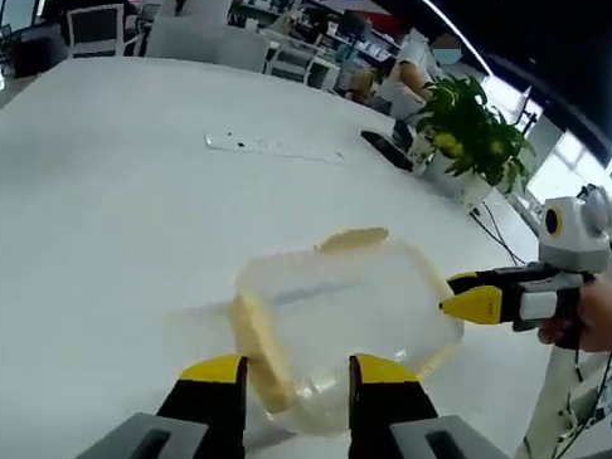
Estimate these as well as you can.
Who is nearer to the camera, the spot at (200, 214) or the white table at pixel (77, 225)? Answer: white table at pixel (77, 225)
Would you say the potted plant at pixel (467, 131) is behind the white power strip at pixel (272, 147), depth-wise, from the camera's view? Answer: Yes.
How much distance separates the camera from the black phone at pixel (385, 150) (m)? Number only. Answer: 0.678
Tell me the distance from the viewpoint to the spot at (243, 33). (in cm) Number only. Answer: 77.5
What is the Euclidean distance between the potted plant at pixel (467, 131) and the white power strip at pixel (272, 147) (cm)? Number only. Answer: 49.9
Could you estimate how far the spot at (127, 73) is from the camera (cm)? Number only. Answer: 46.2
